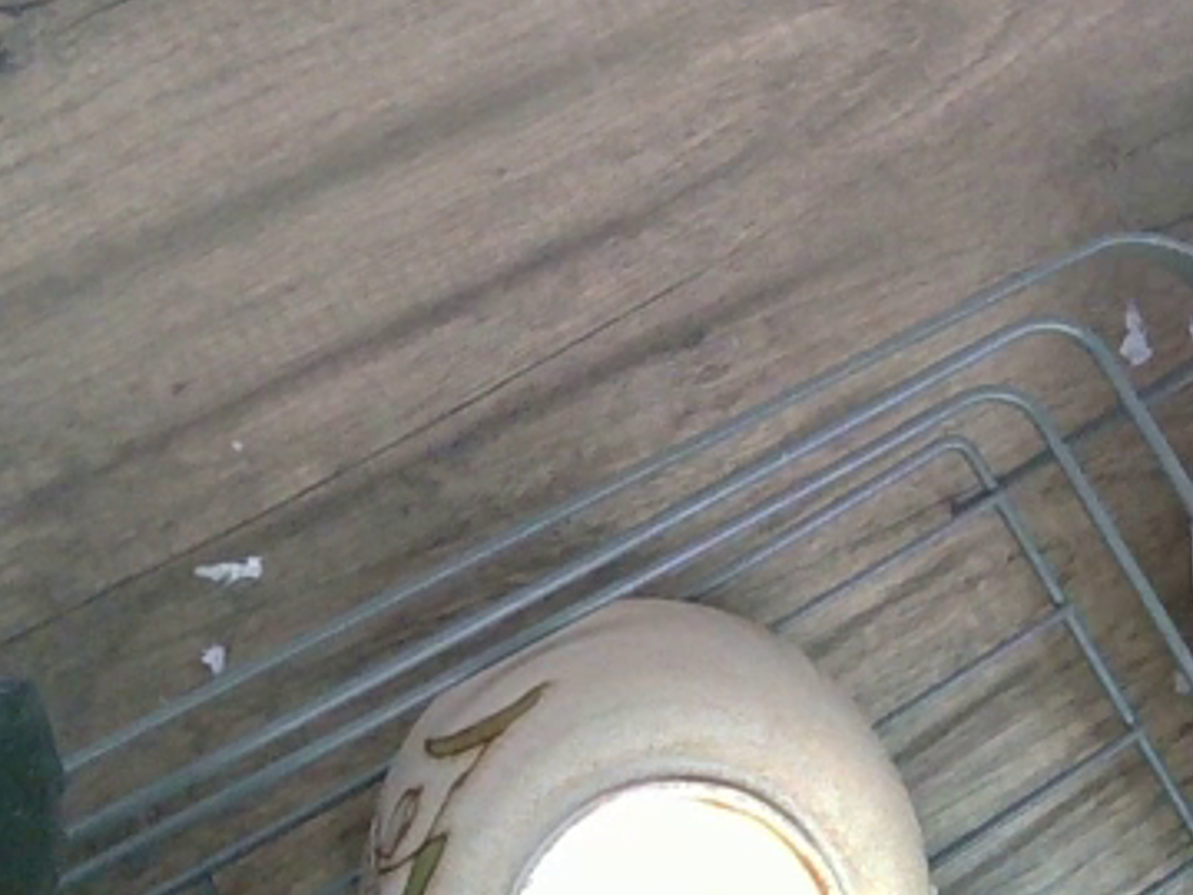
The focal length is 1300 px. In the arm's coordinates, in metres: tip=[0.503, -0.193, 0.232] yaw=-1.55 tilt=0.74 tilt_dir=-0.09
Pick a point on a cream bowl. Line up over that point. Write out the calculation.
Cream bowl: at (654, 853)
Where the gripper would land: (577, 717)
Error right in the image ≈ 0.012 m
Error up in the image ≈ -0.021 m
Image right, in the arm's axes = (cos(yaw), sin(yaw)) = (cos(-1.55), sin(-1.55)) = (0.021, -1.000)
Image up, in the arm's axes = (-sin(yaw), cos(yaw)) = (1.000, 0.021)
Move = error right * image right + error up * image up = 0.012 * (0.021, -1.000) + (-0.021) * (1.000, 0.021) = (-0.021, -0.012) m
Goal = tip + move = (0.503, -0.193) + (-0.021, -0.012) = (0.482, -0.205) m
Length of the move = sqrt((-0.021)^2 + (-0.012)^2) = 0.024 m
Lined up already (within 0.02 m)? 0.024 >= 0.02, so no
